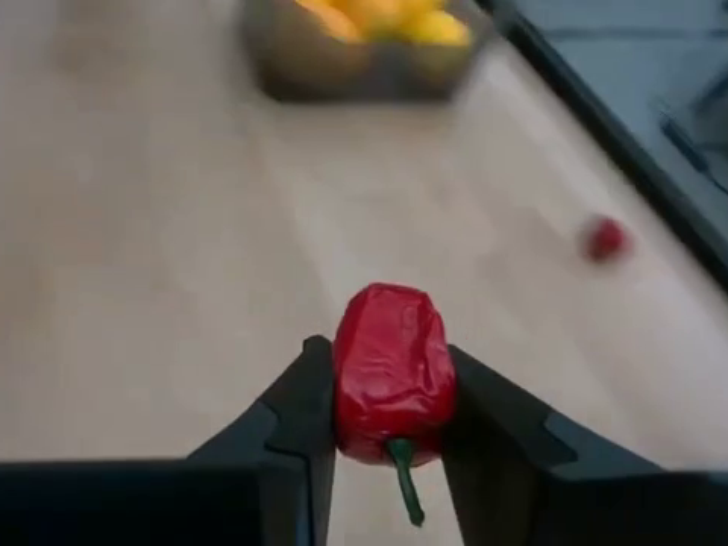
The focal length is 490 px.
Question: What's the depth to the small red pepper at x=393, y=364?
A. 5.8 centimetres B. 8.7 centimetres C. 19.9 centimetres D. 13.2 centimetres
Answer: B

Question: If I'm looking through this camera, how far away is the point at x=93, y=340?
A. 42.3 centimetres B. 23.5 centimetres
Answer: B

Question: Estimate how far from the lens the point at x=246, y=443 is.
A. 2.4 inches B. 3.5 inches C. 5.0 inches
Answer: A

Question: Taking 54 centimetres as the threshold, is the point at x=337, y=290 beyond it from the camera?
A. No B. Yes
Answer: A

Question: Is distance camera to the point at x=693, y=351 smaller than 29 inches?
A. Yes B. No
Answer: A

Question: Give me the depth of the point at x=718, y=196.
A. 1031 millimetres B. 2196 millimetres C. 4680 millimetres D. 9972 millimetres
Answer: B

